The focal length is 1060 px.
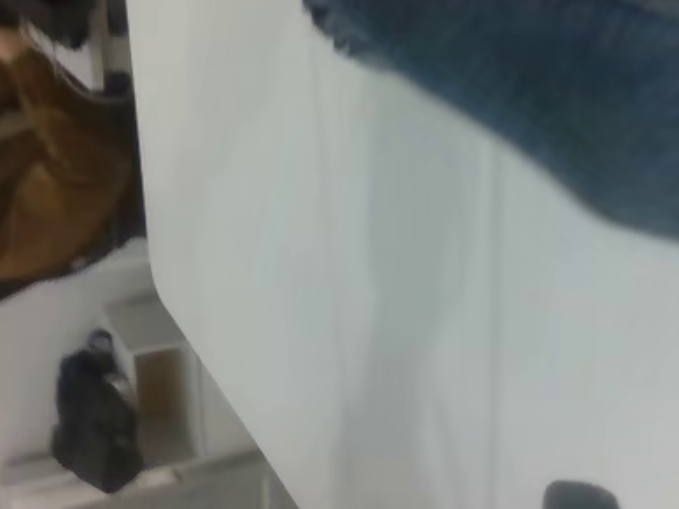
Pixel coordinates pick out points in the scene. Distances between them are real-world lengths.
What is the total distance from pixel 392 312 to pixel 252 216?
0.540 ft

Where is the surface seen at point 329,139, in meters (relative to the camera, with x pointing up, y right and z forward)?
(0.047, -0.004, 0.436)

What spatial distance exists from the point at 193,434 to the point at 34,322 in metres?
0.611

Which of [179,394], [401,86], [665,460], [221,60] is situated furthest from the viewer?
[179,394]

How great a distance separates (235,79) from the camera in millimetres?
537

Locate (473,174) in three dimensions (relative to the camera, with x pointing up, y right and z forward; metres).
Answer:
(0.025, 0.042, 0.333)

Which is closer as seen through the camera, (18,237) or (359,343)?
(359,343)

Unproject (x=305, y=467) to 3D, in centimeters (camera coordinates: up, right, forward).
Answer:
(-11.0, -1.7, 54.7)

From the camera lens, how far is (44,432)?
3683 millimetres

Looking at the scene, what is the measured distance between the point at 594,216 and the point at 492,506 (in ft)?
0.423

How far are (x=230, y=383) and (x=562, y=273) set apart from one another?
394 mm

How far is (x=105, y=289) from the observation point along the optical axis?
338.9 cm

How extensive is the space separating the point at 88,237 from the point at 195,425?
1.362m

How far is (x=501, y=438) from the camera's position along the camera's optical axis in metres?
0.346

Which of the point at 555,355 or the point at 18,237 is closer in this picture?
the point at 555,355

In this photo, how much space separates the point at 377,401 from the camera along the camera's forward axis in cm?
44.1

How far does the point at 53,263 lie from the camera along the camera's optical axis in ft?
6.596

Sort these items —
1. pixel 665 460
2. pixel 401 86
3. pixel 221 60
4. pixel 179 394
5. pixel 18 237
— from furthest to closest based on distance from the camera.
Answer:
pixel 179 394, pixel 18 237, pixel 221 60, pixel 401 86, pixel 665 460

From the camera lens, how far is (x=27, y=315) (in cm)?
333.8

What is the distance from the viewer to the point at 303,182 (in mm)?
474

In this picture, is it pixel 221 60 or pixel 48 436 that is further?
pixel 48 436

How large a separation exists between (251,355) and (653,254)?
1.222ft

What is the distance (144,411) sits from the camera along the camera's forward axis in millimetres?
3181
